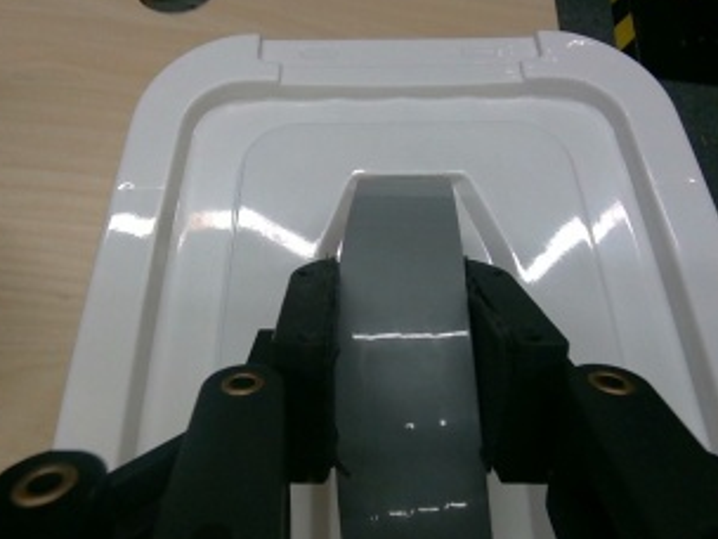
### What distance separates the spot at pixel column 5, row 86 from the camera (m)? Round it.
It's 0.28 metres away.

### What distance separates the spot at pixel column 712, row 119 from the camera (m)? Round it.
It's 1.24 metres away.

### What distance separates the spot at pixel column 98, row 169 from the camera (m)? Round it.
It's 0.26 metres away.

### What distance separates the spot at pixel column 655, row 504 from the camera (m)? Round it.
It's 0.05 metres away.

